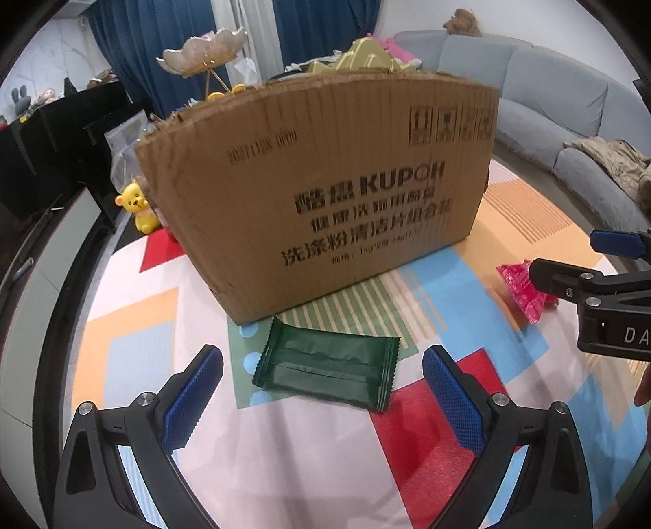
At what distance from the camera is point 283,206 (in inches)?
4.96

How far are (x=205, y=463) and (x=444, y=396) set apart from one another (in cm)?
15.9

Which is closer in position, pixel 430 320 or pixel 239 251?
pixel 239 251

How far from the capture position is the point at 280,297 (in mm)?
178

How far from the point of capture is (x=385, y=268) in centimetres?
20.1

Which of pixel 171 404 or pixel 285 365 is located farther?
pixel 285 365

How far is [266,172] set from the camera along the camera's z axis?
0.11m

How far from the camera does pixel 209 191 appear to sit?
0.342 feet

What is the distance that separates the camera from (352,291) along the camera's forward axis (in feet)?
0.66

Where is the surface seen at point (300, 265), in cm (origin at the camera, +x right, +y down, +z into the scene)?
(-1.4, -0.8, 16.2)

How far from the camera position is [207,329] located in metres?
0.20

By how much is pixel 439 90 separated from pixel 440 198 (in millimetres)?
81

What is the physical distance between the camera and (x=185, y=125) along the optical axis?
0.259 feet

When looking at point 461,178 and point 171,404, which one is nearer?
point 171,404

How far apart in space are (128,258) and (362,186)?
0.34m

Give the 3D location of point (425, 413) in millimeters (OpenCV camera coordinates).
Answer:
(66, 88, 134)

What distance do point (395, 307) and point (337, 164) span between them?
0.12 metres

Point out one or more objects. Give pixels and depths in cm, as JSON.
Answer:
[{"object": "open cardboard box", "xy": [325, 187], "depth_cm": 12.7}, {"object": "flat green packet", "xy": [327, 366], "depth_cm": 15.6}]
